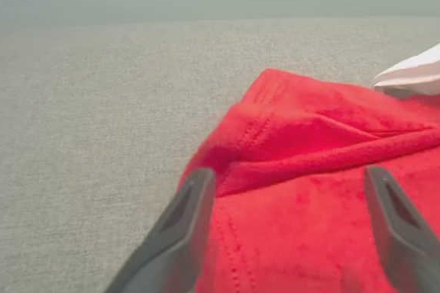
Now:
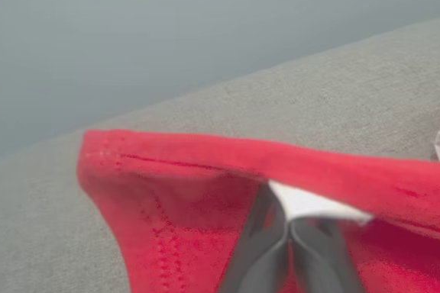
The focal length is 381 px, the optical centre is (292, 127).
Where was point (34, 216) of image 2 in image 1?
[126, 36]
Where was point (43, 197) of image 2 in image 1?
[132, 30]
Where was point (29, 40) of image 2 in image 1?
out of view
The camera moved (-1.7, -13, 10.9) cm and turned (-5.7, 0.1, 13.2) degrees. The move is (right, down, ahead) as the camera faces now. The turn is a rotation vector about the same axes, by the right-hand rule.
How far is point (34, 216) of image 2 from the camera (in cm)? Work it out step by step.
In image 1: (126, 36)
Lens distortion: small
Corrected for the turn = (126, 36) rotated by (5.7, -0.1, -13.2) degrees = (100, 37)
Shift in y = 37 - 216 = -179 px
Pixels from centre = 37 - 127 = -90 px
Depth = (focal length · move down - pixels from centre · move ahead) / shift = (381 · (-13) - (-90) · 10.9) / (-179) = (-4953 - (-981)) / (-179) = -3972 / (-179) = 22.2 cm
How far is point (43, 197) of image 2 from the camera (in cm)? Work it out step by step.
In image 1: (132, 30)
Lens distortion: small
Corrected for the turn = (132, 30) rotated by (5.7, -0.1, -13.2) degrees = (104, 30)
Shift in y = 30 - 197 = -167 px
Pixels from centre = 30 - 127 = -97 px
Depth = (focal length · move down - pixels from centre · move ahead) / shift = (381 · (-13) - (-97) · 10.9) / (-167) = (-4953 - (-1057.3)) / (-167) = -3895.7 / (-167) = 23.3 cm
